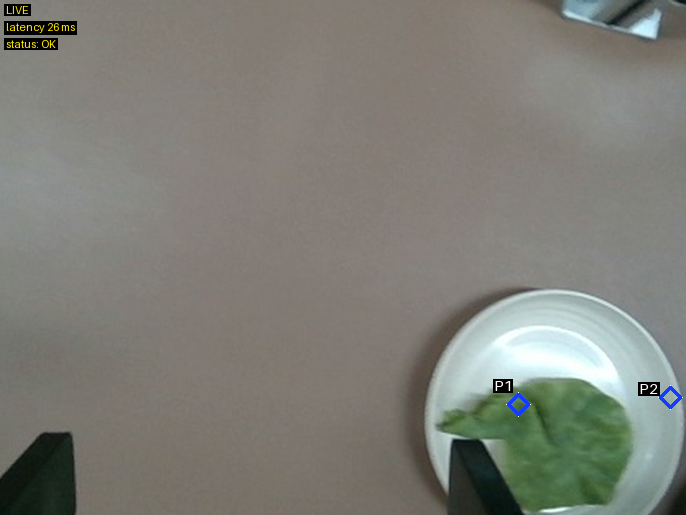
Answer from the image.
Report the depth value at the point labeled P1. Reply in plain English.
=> The distance between the lens and the point labeled P1 is 19.8in.
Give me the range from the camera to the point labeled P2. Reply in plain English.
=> The point labeled P2 has a depth from the camera of 19.9in.
